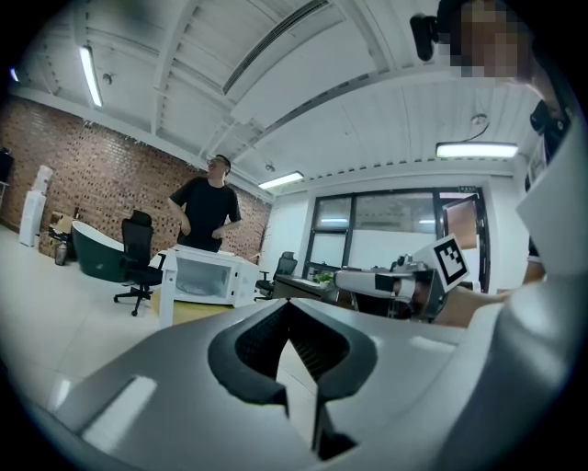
| estimated depth of the spot at column 374, row 149 | 1.9 m |
| the microwave at column 207, row 279 depth value | 0.8 m |
